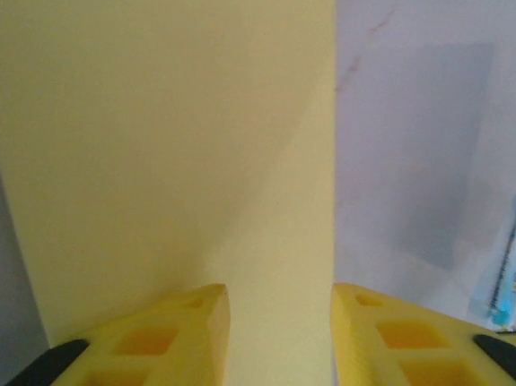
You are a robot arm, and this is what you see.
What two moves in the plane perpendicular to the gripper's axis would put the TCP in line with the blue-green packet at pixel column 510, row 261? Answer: To line the gripper up with the blue-green packet at pixel column 510, row 261 in its own frame, it should move 10.1 inches right and 7.2 inches down.
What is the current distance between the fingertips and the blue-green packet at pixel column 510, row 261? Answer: Distance from the claw tips to the blue-green packet at pixel column 510, row 261 is estimated at 15.4 inches.
